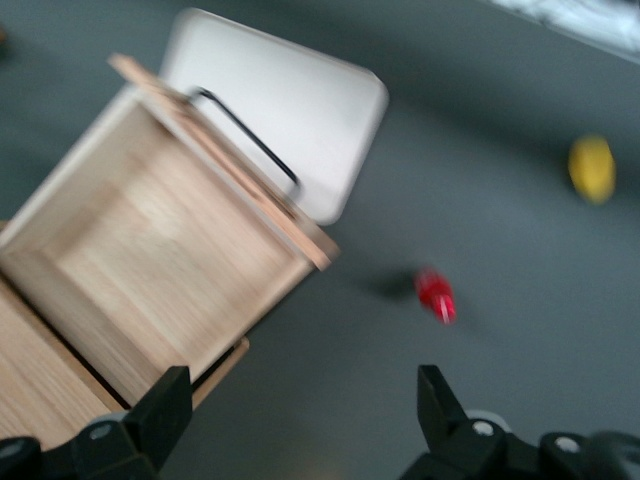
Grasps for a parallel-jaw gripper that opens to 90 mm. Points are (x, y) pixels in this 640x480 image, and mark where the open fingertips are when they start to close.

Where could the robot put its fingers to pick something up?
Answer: [[416, 302], [459, 295]]

